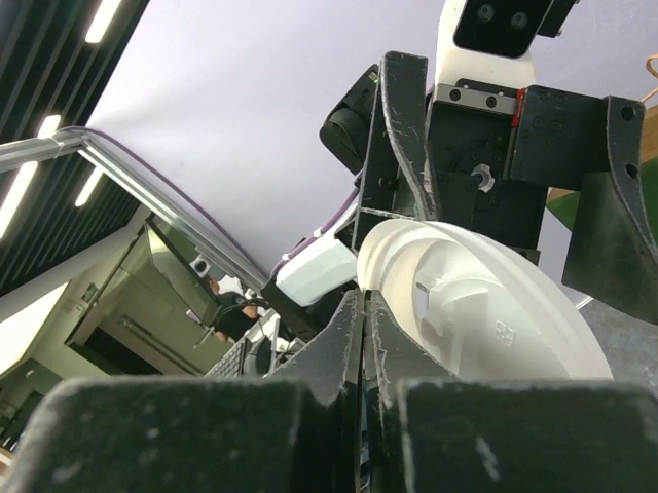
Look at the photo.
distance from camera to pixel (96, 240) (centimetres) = 501
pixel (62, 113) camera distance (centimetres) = 302
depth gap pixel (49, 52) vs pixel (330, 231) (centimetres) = 218
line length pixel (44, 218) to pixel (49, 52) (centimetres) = 179
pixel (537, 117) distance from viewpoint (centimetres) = 22
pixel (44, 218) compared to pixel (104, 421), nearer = pixel (104, 421)
